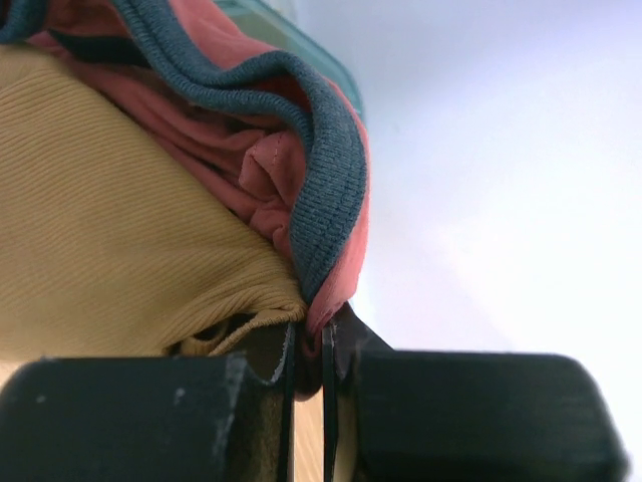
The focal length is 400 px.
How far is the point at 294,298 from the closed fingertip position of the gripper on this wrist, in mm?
40

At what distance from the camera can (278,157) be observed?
0.13 meters

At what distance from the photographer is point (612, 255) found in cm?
39.6

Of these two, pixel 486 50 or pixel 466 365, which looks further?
pixel 486 50

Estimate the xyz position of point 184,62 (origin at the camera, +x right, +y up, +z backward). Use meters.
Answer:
(-0.046, 0.060, -0.129)

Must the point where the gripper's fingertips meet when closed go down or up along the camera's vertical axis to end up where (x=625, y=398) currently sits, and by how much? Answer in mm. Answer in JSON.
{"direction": "down", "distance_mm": 163}

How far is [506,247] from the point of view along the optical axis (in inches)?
18.19

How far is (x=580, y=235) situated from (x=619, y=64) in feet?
0.54

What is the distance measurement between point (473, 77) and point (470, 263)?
8.77 inches

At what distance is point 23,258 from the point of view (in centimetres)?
13.5

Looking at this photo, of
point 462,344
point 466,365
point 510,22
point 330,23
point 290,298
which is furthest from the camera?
point 462,344

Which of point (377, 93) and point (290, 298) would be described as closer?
point (290, 298)

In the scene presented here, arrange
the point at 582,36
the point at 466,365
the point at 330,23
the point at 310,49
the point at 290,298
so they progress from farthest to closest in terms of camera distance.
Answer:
the point at 330,23 → the point at 310,49 → the point at 582,36 → the point at 290,298 → the point at 466,365

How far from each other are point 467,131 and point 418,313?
0.28 metres

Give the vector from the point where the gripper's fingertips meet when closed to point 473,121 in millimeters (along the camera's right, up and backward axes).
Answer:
(166, 149, -270)

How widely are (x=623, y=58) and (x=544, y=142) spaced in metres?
0.09

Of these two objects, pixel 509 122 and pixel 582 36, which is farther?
pixel 509 122

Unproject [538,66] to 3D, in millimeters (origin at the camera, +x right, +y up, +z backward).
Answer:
(200, 163, -361)

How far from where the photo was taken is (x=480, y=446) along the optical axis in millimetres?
30

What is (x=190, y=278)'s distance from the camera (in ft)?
0.40

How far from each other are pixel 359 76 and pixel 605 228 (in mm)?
315

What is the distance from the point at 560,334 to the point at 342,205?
0.48 m

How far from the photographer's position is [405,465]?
2.9 centimetres

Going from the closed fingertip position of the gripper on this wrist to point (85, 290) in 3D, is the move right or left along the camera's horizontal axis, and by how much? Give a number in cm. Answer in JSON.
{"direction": "left", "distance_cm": 7.7}

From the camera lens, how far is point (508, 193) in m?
0.43

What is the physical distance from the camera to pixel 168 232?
0.415ft

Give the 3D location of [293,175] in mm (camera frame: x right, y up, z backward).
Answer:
(-9, 22, -130)
